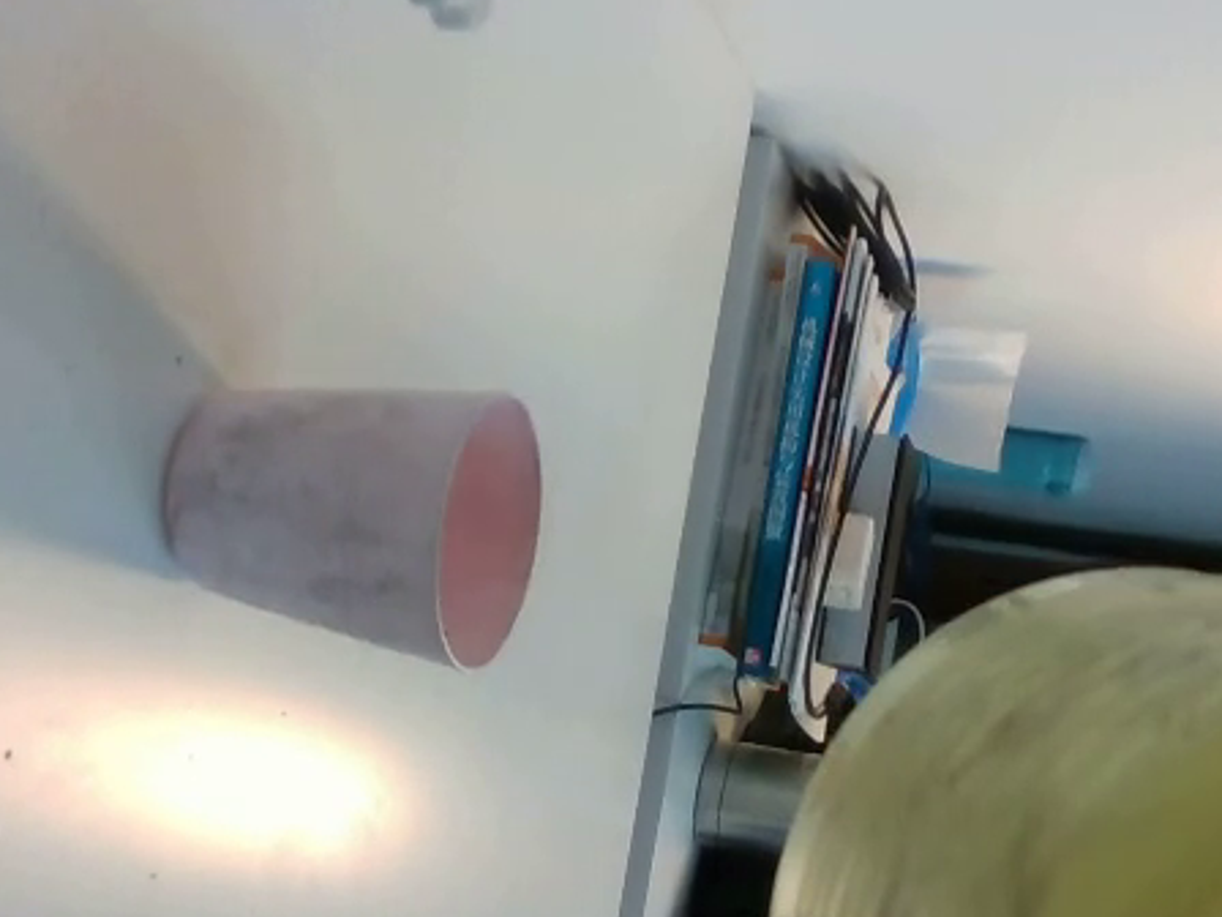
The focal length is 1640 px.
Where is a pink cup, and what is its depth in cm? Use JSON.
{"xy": [375, 514], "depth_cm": 42.4}
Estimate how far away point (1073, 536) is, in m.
2.604
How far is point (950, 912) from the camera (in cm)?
11.4
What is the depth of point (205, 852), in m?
0.505
